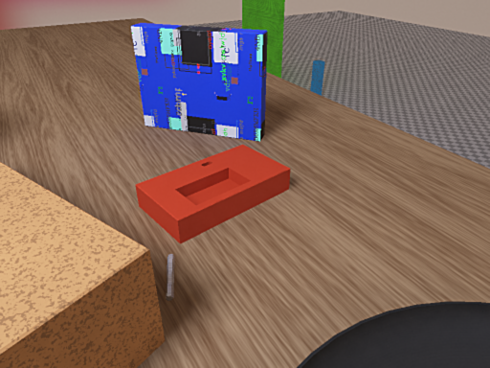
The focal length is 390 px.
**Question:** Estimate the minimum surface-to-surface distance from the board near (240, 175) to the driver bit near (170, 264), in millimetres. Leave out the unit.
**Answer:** 13

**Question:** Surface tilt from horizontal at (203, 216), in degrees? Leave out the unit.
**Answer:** 90

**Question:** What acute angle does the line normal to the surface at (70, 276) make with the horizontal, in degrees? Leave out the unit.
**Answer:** 90

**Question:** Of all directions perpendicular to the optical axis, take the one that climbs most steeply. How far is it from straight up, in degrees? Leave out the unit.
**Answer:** 32

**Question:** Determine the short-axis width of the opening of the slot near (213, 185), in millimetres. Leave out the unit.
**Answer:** 25

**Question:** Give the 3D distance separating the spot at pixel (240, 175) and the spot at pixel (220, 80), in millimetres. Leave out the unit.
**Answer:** 111

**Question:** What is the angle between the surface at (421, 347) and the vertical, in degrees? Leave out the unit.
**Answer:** 64

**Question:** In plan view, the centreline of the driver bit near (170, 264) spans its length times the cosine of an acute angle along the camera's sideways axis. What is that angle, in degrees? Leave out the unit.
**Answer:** 82

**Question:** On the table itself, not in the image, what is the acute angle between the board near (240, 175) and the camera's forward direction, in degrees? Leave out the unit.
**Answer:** 49

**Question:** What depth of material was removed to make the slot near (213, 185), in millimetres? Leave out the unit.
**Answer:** 9

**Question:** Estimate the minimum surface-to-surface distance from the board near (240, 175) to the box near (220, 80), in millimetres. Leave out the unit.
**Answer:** 45

